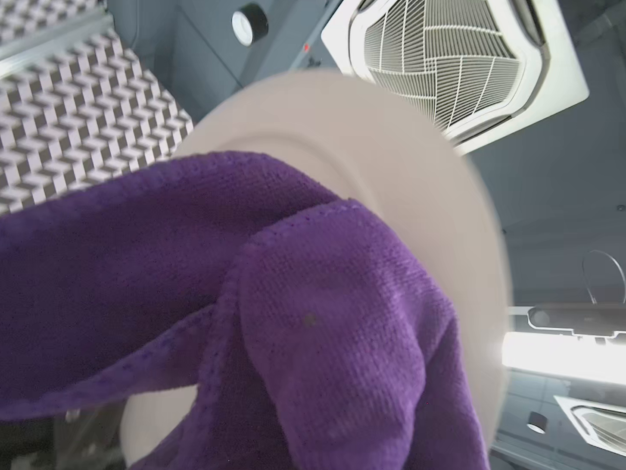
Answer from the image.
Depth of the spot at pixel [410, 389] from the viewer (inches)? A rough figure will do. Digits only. 3
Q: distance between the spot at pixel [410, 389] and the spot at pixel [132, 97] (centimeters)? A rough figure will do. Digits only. 77
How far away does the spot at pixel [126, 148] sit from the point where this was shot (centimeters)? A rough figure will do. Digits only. 63
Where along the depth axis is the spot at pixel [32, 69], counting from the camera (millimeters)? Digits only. 548
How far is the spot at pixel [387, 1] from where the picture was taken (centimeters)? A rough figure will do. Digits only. 90
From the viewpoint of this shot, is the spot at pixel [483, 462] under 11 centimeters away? yes
